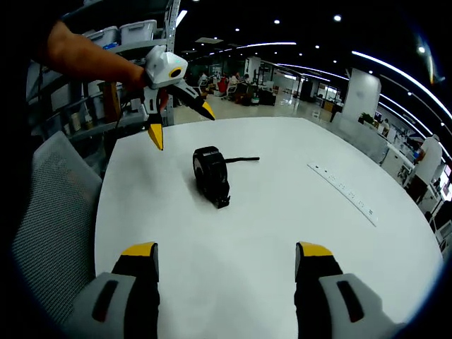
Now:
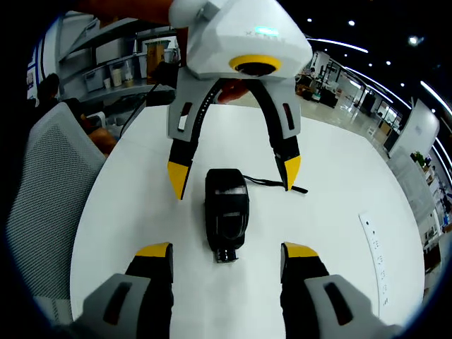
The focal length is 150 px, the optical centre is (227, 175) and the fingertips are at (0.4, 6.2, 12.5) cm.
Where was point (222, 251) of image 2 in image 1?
[219, 199]
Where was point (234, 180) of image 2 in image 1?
[212, 148]
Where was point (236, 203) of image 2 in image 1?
[218, 156]
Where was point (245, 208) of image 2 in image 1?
[223, 162]
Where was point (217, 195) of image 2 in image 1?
[205, 156]
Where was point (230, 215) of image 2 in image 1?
[216, 162]
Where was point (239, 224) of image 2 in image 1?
[223, 172]
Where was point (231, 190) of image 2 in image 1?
[212, 152]
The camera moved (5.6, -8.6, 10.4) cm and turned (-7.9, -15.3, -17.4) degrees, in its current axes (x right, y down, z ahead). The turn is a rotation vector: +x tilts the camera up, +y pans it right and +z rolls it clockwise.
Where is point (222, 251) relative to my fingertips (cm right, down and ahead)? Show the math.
Same point in image 1: (219, 199)
Lens distortion: too large to triangulate
Depth by eye: about 16.2 cm
Right of the camera: about -0.5 cm
Down from the camera: about 9.1 cm
From the fingertips = (right, down, depth) - fingertips = (-0.5, 9.1, 16.2) - (0.4, 6.2, 12.5) = (-0.9, 2.9, 3.7) cm
Would closing now pinch that exact spot? no
